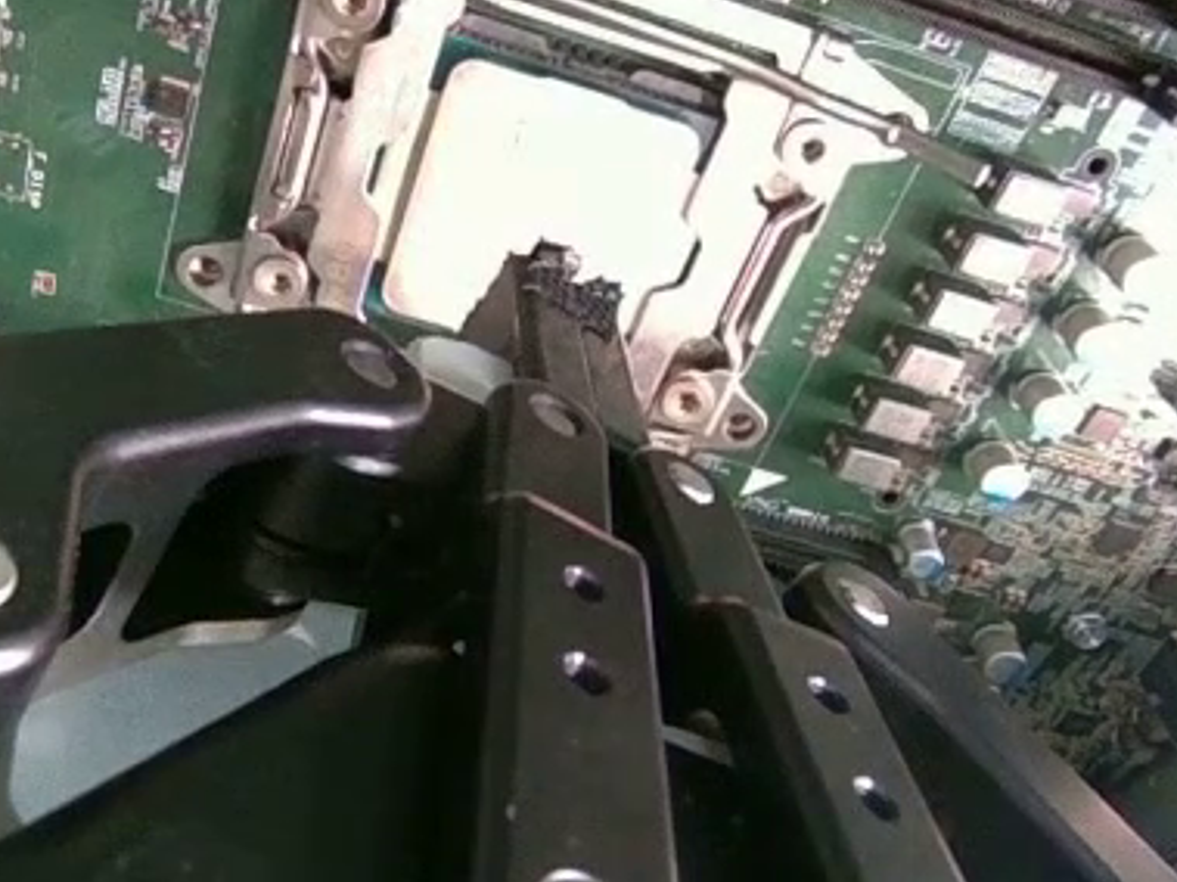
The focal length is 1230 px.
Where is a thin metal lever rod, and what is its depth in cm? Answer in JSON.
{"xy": [722, 63], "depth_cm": 17.6}
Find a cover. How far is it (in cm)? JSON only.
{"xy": [343, 141], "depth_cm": 18.1}
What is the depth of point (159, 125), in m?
0.189
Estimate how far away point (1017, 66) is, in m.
0.177
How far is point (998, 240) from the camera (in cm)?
18.5
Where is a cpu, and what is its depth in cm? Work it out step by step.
Pixel: (517, 166)
Endpoints: (415, 176), (688, 260)
Span in the image = √((688 − 415)² + (260 − 176)²) = 286 px
Physical span ≈ 4.4 cm
Depth = focal length × physical span / span in the image = 1230 × 4.4 / 286 = 18.9 cm
